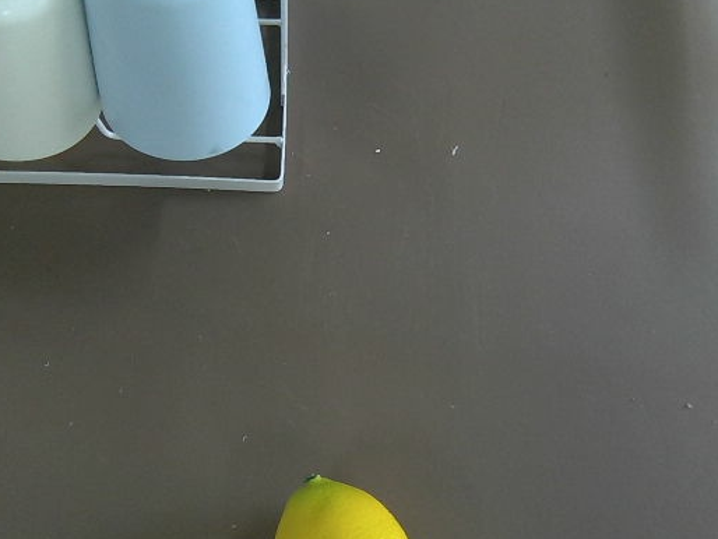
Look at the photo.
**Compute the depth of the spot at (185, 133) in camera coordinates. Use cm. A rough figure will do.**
Approximately 27 cm.

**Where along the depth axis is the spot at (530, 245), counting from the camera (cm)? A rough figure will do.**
Approximately 39 cm.

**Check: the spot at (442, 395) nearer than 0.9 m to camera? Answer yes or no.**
Yes.

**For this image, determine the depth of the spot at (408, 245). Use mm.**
Approximately 380 mm.

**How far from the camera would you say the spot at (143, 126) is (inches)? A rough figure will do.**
Approximately 11 in.

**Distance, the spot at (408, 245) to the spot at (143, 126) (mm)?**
Approximately 168 mm.

